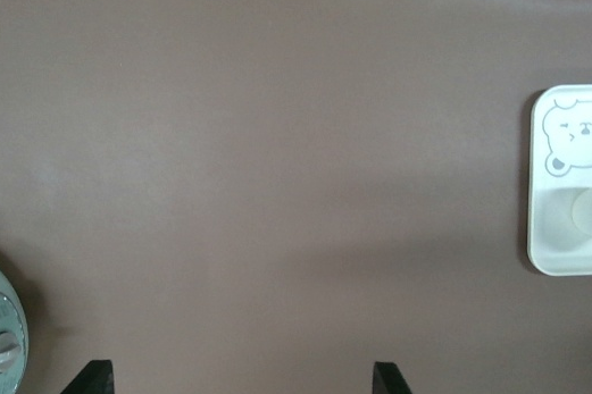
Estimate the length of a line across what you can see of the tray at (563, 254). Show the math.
Physical span ~ 22.3 cm
Opposite edges: (578, 85), (578, 275)
Span in pixels = 275 - 85 = 190 px
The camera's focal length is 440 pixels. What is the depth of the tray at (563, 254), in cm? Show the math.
Distance from the camera = focal length * physical span / span in pixels = 440 * 22.3 / 190 = 51.6 cm
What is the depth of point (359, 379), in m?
0.539
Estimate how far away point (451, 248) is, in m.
0.526
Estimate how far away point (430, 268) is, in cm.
52.8
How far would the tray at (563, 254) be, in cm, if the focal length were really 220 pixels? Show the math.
Distance from the camera = focal length * physical span / span in pixels = 220 * 22.3 / 190 = 25.8 cm
